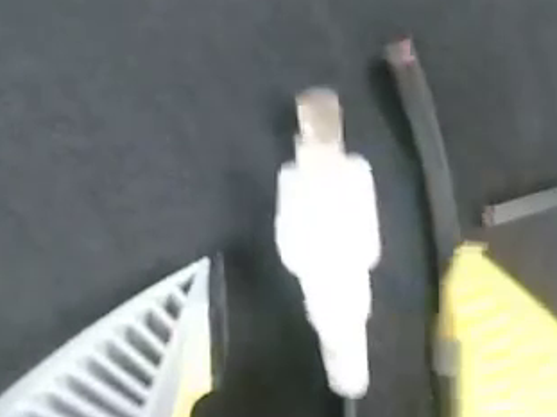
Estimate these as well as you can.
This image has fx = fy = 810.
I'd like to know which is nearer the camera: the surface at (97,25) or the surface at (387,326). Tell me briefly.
Going with the surface at (97,25).

